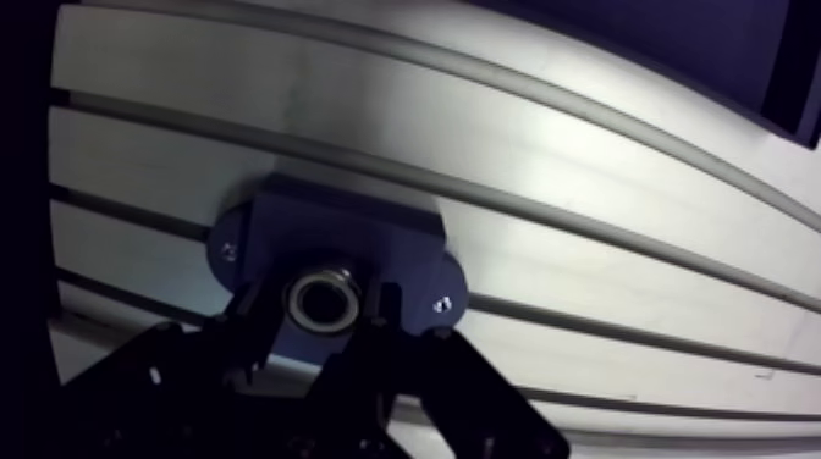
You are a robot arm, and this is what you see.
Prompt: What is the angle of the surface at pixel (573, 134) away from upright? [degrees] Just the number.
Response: 90

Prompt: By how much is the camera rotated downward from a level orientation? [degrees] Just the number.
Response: 67

